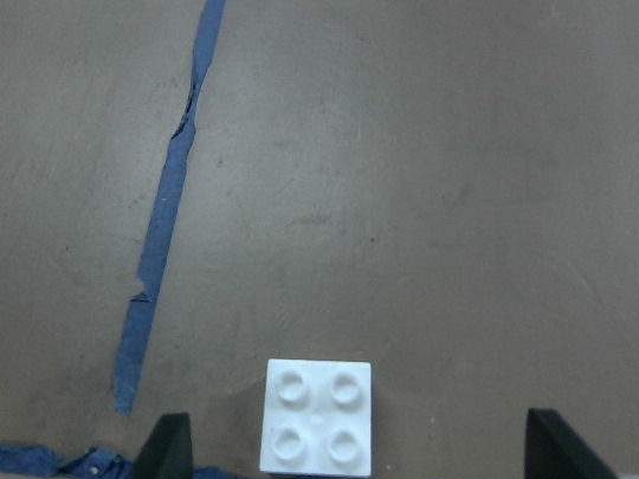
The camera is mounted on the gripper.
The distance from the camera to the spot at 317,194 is 0.213 m.
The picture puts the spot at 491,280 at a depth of 0.195 m.
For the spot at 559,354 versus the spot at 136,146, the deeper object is the spot at 136,146.
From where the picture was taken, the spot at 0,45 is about 0.253 m away.
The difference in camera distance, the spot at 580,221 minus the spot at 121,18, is -0.053 m.
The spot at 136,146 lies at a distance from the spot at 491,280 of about 0.151 m.
